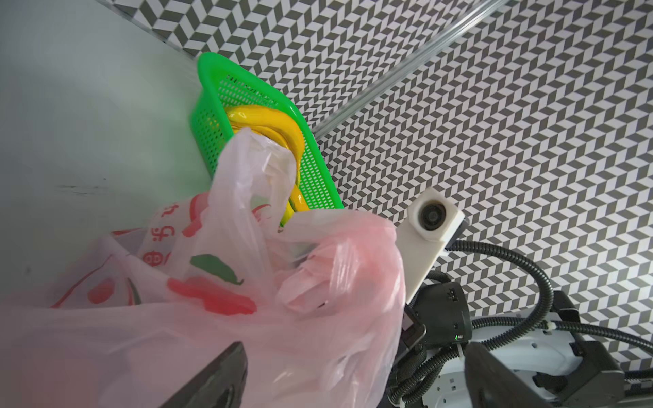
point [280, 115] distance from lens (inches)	16.9
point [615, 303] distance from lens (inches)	21.5
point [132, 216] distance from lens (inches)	10.4
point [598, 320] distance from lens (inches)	22.0
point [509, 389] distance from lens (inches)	2.7
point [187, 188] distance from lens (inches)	13.2
